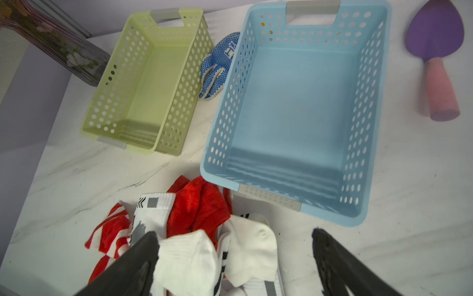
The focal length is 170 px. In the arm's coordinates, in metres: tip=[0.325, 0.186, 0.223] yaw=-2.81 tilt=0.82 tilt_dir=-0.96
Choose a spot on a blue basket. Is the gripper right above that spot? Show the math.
Blue basket: at (293, 136)
Spot straight below the gripper: (268, 215)
Error right in the image ≈ 0.052 m
Error up in the image ≈ 0.127 m
Image right, in the arm's axes = (cos(yaw), sin(yaw)) = (cos(-2.81), sin(-2.81)) = (-0.946, -0.326)
Image up, in the arm's axes = (-sin(yaw), cos(yaw)) = (0.326, -0.946)
Move = error right × image right + error up × image up = 0.052 × (-0.946, -0.326) + 0.127 × (0.326, -0.946) = (-0.008, -0.137) m
Target = tip + move = (0.325, 0.186) + (-0.008, -0.137) = (0.317, 0.049) m
Distance to move = √((-0.008)² + (-0.137)²) = 0.137 m
Lined up (within 0.02 m)? 0.137 ≥ 0.02, so no
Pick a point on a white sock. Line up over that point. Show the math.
White sock: at (252, 258)
Spot straight below the gripper: (268, 215)
Error right in the image ≈ -0.020 m
Error up in the image ≈ -0.049 m
Image right, in the arm's axes = (cos(yaw), sin(yaw)) = (cos(-2.81), sin(-2.81)) = (-0.946, -0.326)
Image up, in the arm's axes = (-sin(yaw), cos(yaw)) = (0.326, -0.946)
Move = error right × image right + error up × image up = -0.020 × (-0.946, -0.326) + (-0.049) × (0.326, -0.946) = (0.003, 0.053) m
Target = tip + move = (0.325, 0.186) + (0.003, 0.053) = (0.328, 0.239) m
Distance to move = √(0.003² + 0.053²) = 0.053 m
Lined up before moving (within 0.02 m)? 0.053 ≥ 0.02, so no
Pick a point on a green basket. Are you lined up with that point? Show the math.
Green basket: at (140, 111)
Spot straight below the gripper: (268, 215)
Error right in the image ≈ -0.305 m
Error up in the image ≈ 0.222 m
Image right, in the arm's axes = (cos(yaw), sin(yaw)) = (cos(-2.81), sin(-2.81)) = (-0.946, -0.326)
Image up, in the arm's axes = (-sin(yaw), cos(yaw)) = (0.326, -0.946)
Move = error right × image right + error up × image up = -0.305 × (-0.946, -0.326) + 0.222 × (0.326, -0.946) = (0.361, -0.111) m
Target = tip + move = (0.325, 0.186) + (0.361, -0.111) = (0.686, 0.075) m
Distance to move = √(0.361² + (-0.111)²) = 0.378 m
Lined up (within 0.02 m)? 0.378 ≥ 0.02, so no
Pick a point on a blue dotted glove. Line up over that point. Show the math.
Blue dotted glove: at (215, 63)
Spot straight below the gripper: (268, 215)
Error right in the image ≈ -0.099 m
Error up in the image ≈ 0.302 m
Image right, in the arm's axes = (cos(yaw), sin(yaw)) = (cos(-2.81), sin(-2.81)) = (-0.946, -0.326)
Image up, in the arm's axes = (-sin(yaw), cos(yaw)) = (0.326, -0.946)
Move = error right × image right + error up × image up = -0.099 × (-0.946, -0.326) + 0.302 × (0.326, -0.946) = (0.192, -0.253) m
Target = tip + move = (0.325, 0.186) + (0.192, -0.253) = (0.517, -0.067) m
Distance to move = √(0.192² + (-0.253)²) = 0.318 m
Lined up before moving (within 0.02 m)? 0.318 ≥ 0.02, so no
